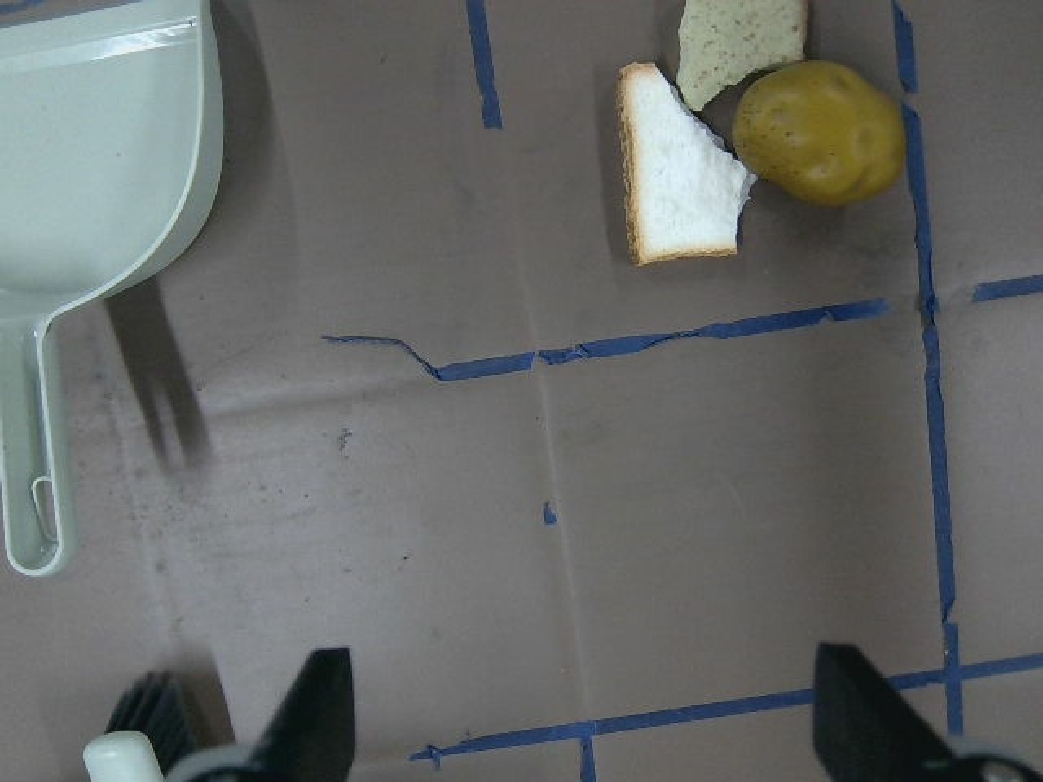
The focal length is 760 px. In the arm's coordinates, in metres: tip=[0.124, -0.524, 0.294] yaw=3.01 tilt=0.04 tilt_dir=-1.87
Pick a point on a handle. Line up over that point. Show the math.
Handle: at (35, 448)
Where the gripper would land: (543, 450)
Offset right in the image ~ -0.261 m
Offset up in the image ~ 0.018 m
Image right, in the arm's axes = (cos(yaw), sin(yaw)) = (cos(3.01), sin(3.01)) = (-0.991, 0.131)
Image up, in the arm's axes = (-sin(yaw), cos(yaw)) = (-0.131, -0.991)
Move = offset right * image right + offset up * image up = -0.261 * (-0.991, 0.131) + 0.018 * (-0.131, -0.991) = (0.256, -0.052) m
Target = tip + move = (0.124, -0.524) + (0.256, -0.052) = (0.380, -0.576) m
Length of the move = sqrt(0.256**2 + (-0.052)**2) = 0.261 m
Lined up before moving (within 0.02 m)? 0.261 >= 0.02, so no
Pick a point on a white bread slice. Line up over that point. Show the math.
White bread slice: at (686, 186)
Where the gripper would land: (543, 450)
Offset right in the image ~ 0.083 m
Offset up in the image ~ 0.150 m
Image right, in the arm's axes = (cos(yaw), sin(yaw)) = (cos(3.01), sin(3.01)) = (-0.991, 0.131)
Image up, in the arm's axes = (-sin(yaw), cos(yaw)) = (-0.131, -0.991)
Move = offset right * image right + offset up * image up = 0.083 * (-0.991, 0.131) + 0.150 * (-0.131, -0.991) = (-0.102, -0.138) m
Target = tip + move = (0.124, -0.524) + (-0.102, -0.138) = (0.022, -0.662) m
Length of the move = sqrt((-0.102)**2 + (-0.138)**2) = 0.172 m
Lined up before moving (within 0.02 m)? 0.172 >= 0.02, so no
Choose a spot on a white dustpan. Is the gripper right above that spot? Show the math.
White dustpan: at (110, 93)
Where the gripper would land: (543, 450)
Offset right in the image ~ -0.241 m
Offset up in the image ~ 0.212 m
Image right, in the arm's axes = (cos(yaw), sin(yaw)) = (cos(3.01), sin(3.01)) = (-0.991, 0.131)
Image up, in the arm's axes = (-sin(yaw), cos(yaw)) = (-0.131, -0.991)
Move = offset right * image right + offset up * image up = -0.241 * (-0.991, 0.131) + 0.212 * (-0.131, -0.991) = (0.211, -0.242) m
Target = tip + move = (0.124, -0.524) + (0.211, -0.242) = (0.335, -0.766) m
Length of the move = sqrt(0.211**2 + (-0.242)**2) = 0.321 m
Lined up (within 0.02 m)? 0.321 >= 0.02, so no
